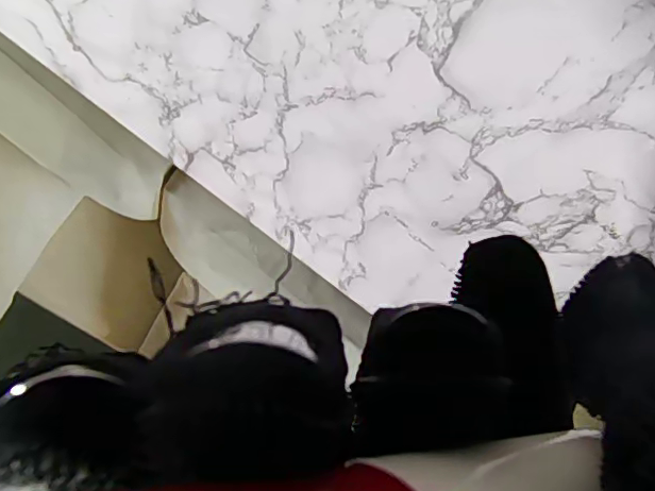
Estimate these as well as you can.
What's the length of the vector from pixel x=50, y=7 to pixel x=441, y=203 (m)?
~0.278 m
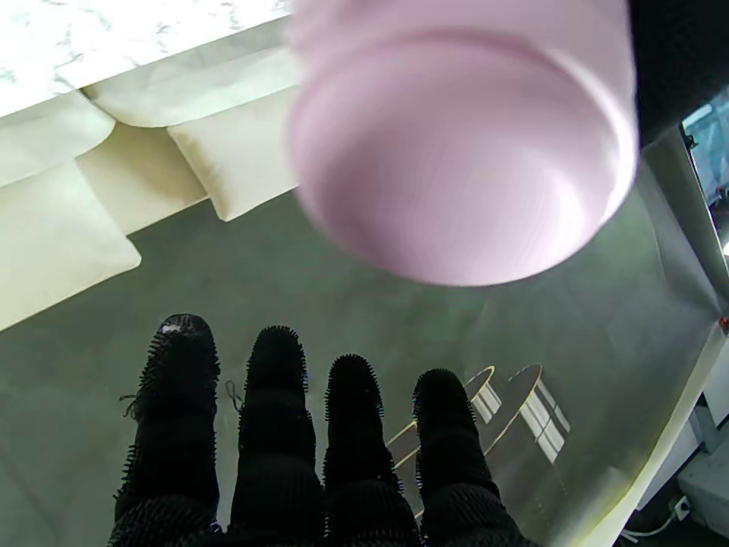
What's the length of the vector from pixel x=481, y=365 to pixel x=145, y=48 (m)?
~0.679 m
